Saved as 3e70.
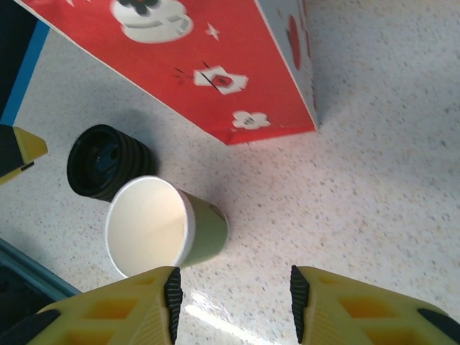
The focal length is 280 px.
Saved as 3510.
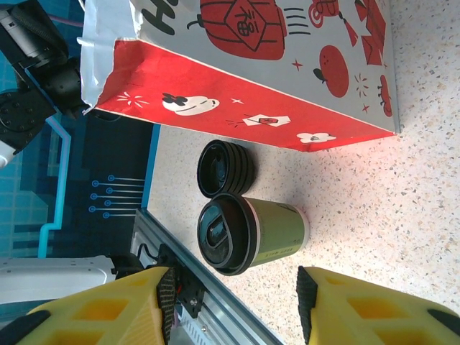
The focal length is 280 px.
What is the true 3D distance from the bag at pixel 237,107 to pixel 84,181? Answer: 67.5 cm.
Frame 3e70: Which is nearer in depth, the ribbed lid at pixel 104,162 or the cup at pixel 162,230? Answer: The cup.
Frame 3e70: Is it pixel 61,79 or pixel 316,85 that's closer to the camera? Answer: Pixel 316,85.
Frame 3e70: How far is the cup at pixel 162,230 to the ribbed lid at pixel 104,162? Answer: 12.6 cm.
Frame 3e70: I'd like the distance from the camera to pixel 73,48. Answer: 53.5 cm.
